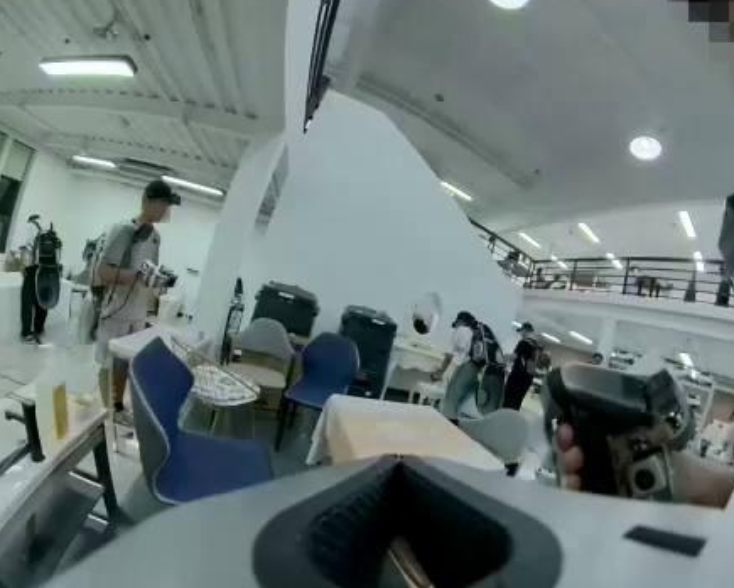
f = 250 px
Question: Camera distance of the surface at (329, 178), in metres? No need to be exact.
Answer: Estimated at 3.02 metres.

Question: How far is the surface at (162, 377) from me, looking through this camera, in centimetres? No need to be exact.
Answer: Roughly 68 centimetres.

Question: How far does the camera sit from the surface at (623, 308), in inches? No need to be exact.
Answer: It's about 126 inches away.

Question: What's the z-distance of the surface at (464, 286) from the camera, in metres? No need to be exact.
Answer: Somewhere near 3.53 metres.

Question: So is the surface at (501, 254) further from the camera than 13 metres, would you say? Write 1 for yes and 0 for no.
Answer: 0

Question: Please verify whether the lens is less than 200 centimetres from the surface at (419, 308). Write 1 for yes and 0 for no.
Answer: 0

